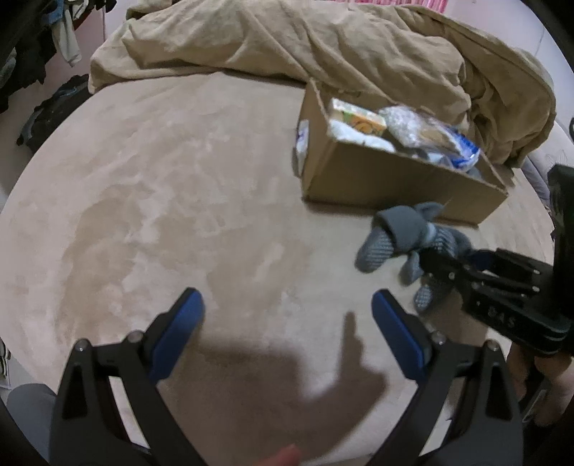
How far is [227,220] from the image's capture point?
0.157 m

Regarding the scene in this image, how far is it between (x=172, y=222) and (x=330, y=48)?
0.355 metres

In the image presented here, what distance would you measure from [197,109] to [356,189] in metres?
0.225

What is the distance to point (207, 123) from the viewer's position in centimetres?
22.3

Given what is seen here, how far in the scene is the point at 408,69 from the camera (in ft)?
0.832

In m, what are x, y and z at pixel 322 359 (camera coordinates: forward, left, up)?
(0.122, -0.024, -0.081)

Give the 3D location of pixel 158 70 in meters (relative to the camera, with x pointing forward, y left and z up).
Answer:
(0.297, 0.257, 0.327)

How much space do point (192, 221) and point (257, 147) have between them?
10.4 cm

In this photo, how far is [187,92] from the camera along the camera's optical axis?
266 mm

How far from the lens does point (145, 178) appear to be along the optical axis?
16.5 centimetres

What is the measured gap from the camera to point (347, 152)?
131 millimetres

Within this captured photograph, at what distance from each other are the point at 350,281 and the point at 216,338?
9.8 cm

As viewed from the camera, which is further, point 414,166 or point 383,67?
point 383,67

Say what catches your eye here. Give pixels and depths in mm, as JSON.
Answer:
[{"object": "socks", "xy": [402, 233], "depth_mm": 142}, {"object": "box", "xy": [391, 176], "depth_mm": 148}]

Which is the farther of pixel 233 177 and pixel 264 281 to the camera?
pixel 233 177

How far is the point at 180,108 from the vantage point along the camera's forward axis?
237mm

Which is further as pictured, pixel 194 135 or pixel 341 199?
pixel 194 135

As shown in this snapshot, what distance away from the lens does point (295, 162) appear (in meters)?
0.204
